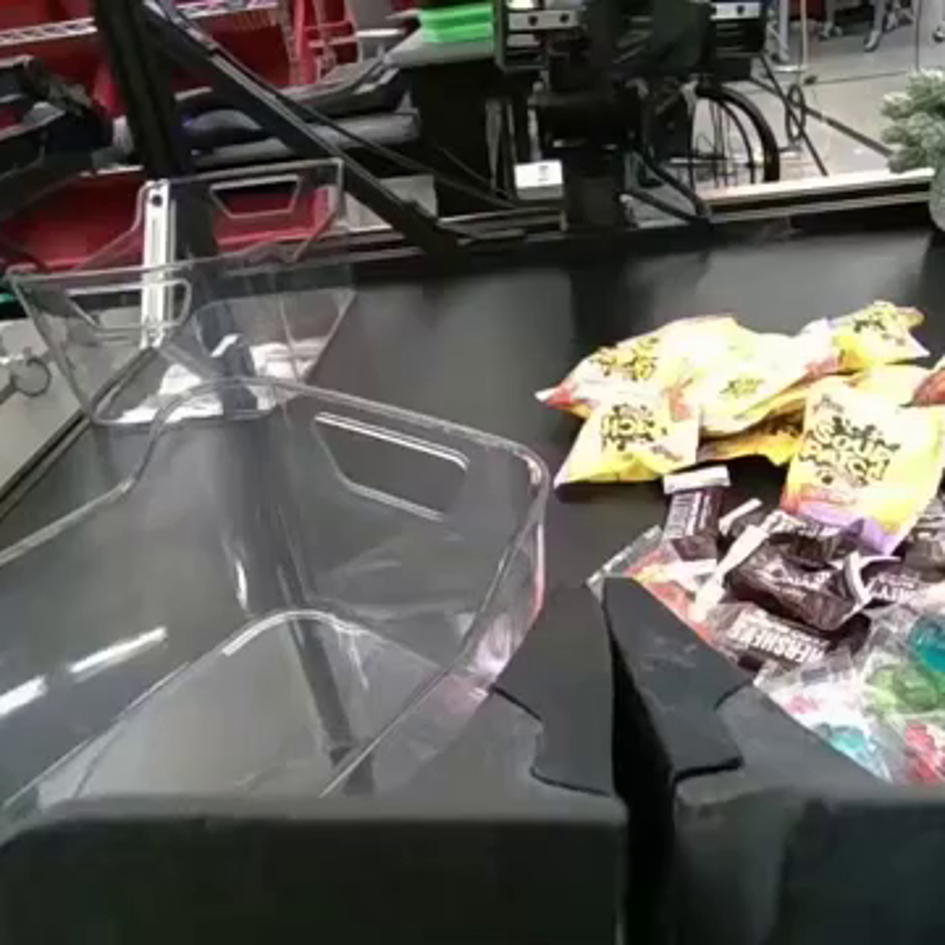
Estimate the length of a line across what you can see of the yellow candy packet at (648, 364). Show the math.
Physical size ≈ 12.2 cm
Edges: (544, 402), (747, 329)
Size in pixels = sqrt((747 - 544)^2 + (402 - 329)^2) = 216 px
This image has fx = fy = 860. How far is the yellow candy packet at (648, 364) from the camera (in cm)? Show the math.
Depth = focal length * physical size / size in pixels = 860 * 12.2 / 216 = 48.6 cm
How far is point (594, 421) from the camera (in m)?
0.427
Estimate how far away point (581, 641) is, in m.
0.087
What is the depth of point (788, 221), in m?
0.736
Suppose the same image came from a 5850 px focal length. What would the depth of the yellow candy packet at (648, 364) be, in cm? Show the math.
Depth = focal length * physical size / size in pixels = 5850 * 12.2 / 216 = 330.4 cm
